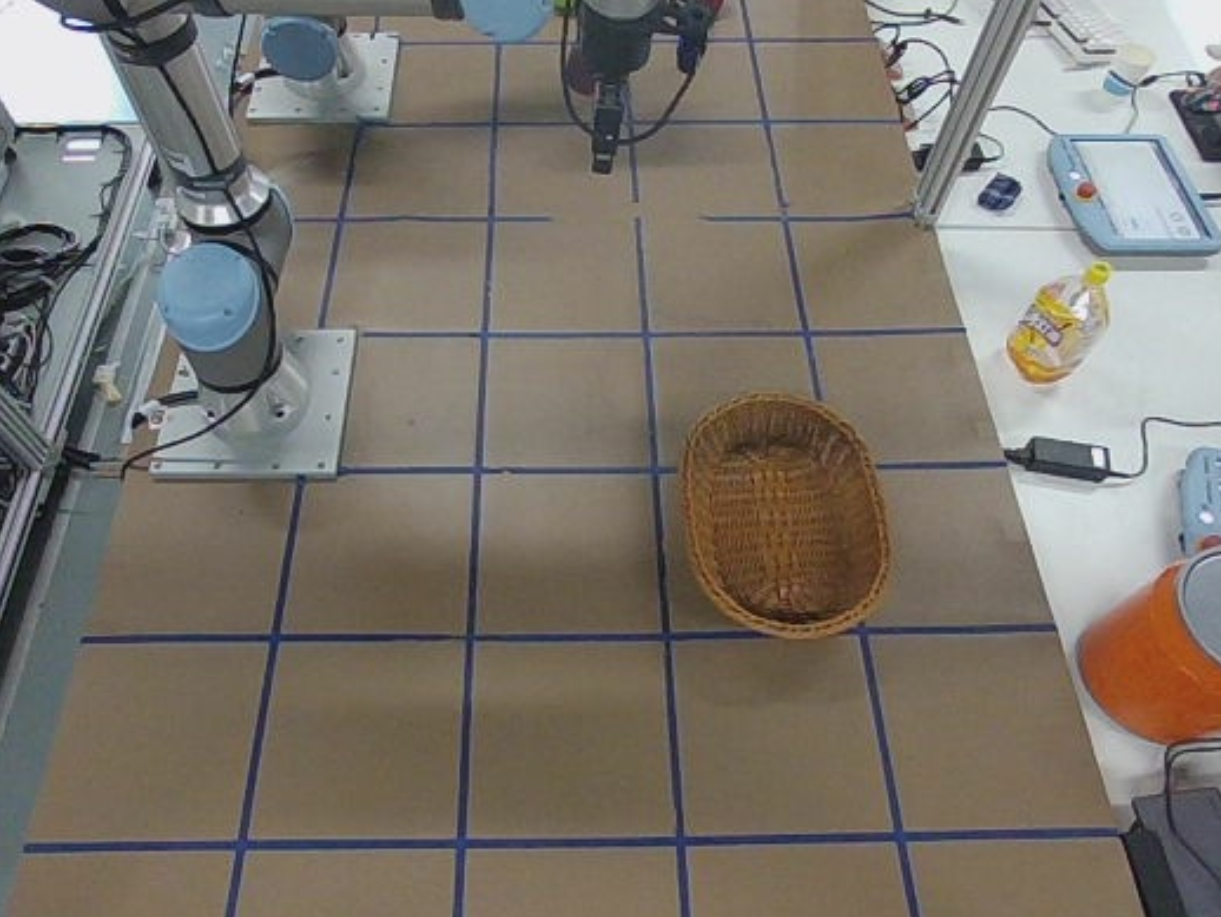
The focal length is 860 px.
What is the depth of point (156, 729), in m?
1.01
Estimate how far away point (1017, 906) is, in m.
0.91
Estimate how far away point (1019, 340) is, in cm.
132.4
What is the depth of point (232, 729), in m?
1.01
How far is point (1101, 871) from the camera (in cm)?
92.3
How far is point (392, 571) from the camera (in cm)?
111.0
